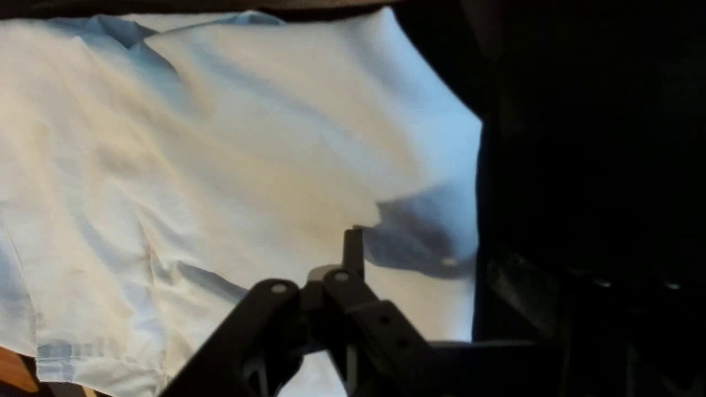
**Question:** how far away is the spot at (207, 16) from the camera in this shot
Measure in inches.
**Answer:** 6.3

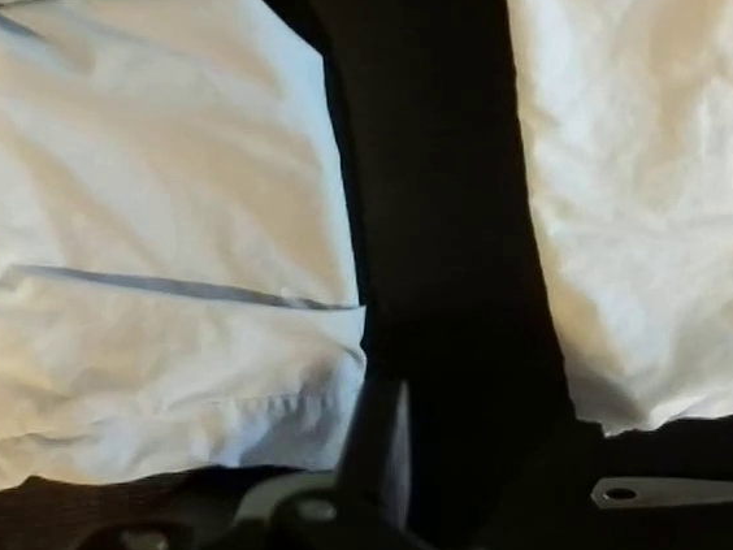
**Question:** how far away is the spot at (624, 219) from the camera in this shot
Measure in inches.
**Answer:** 16.9

